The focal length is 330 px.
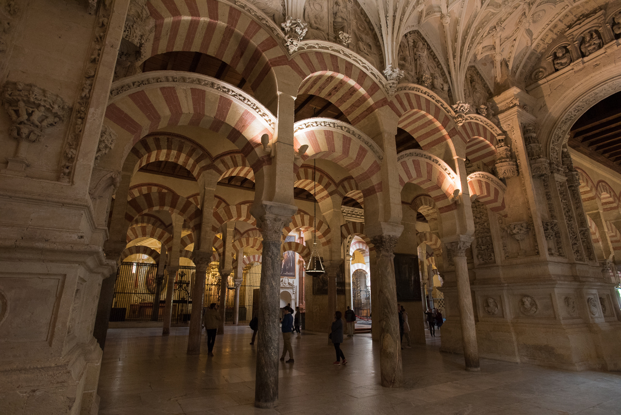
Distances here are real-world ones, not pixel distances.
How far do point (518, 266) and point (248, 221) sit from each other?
291 inches

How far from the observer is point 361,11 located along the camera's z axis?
595cm

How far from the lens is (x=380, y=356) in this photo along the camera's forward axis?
4.38m

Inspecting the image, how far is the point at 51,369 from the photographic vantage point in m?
2.05

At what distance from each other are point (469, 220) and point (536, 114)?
4.04 m

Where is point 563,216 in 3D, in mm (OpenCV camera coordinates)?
(5296, 188, 6953)

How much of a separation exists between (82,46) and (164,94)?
109 centimetres

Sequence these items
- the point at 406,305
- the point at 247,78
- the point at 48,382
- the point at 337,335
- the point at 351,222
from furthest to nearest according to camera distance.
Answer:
1. the point at 351,222
2. the point at 406,305
3. the point at 337,335
4. the point at 247,78
5. the point at 48,382

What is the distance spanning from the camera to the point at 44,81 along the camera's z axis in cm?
252

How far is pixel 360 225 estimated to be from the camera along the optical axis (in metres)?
11.8

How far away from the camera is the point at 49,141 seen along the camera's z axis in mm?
2428

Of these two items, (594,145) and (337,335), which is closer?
(337,335)

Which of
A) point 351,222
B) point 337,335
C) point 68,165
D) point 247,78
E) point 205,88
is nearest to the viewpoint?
point 68,165

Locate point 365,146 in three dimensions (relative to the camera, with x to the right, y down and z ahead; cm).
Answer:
(87, -97, 526)

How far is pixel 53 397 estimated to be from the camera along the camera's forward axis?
6.55 feet

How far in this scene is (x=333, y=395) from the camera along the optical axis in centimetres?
383

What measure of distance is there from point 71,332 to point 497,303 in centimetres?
726

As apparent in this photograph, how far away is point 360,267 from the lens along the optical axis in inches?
845

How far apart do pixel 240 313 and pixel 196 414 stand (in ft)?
49.3

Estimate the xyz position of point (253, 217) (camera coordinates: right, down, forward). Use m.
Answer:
(-1.83, 0.33, 10.57)

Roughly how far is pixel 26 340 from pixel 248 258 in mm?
15776

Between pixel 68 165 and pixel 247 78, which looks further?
pixel 247 78

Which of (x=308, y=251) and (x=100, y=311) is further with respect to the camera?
(x=308, y=251)
